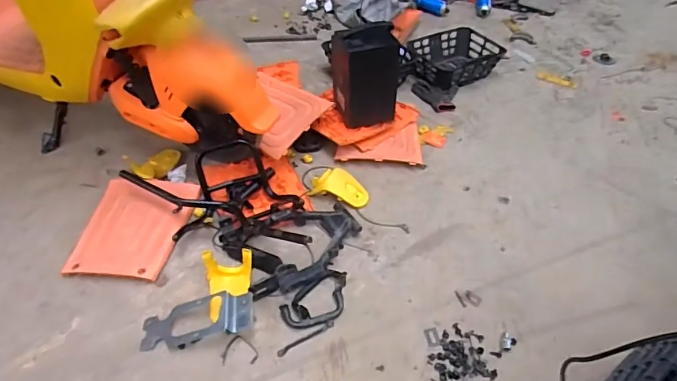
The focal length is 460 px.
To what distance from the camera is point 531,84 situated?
5.687 feet

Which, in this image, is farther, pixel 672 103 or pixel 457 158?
pixel 672 103

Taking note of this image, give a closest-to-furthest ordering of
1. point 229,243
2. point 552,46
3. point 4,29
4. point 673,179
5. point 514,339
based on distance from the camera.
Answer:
point 514,339 → point 229,243 → point 673,179 → point 4,29 → point 552,46

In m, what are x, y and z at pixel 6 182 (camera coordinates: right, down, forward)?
(-0.987, -0.025, 1.366)

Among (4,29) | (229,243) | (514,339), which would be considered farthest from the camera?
(4,29)

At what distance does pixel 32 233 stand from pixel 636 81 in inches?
81.86

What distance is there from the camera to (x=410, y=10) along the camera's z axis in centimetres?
213.4

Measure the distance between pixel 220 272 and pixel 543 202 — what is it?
897mm

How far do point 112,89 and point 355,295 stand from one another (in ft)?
3.01

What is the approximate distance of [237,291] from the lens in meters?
1.07

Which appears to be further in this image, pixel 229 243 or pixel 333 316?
pixel 229 243

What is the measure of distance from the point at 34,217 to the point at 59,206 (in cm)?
6.6

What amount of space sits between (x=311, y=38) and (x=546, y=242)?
1.35m

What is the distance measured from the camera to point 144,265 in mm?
1139

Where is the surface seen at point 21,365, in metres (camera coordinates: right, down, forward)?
(-0.665, 0.367, 0.964)

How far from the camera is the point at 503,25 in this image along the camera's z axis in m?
2.07

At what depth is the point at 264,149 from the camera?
4.517ft

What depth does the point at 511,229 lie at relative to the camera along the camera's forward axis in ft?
4.06

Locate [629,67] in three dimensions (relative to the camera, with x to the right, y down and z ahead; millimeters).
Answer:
(1155, -487, 1827)

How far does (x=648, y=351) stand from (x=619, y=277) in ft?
1.02

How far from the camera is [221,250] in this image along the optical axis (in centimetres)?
120.2

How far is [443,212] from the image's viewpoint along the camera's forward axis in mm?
1294

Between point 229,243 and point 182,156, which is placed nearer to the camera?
point 229,243
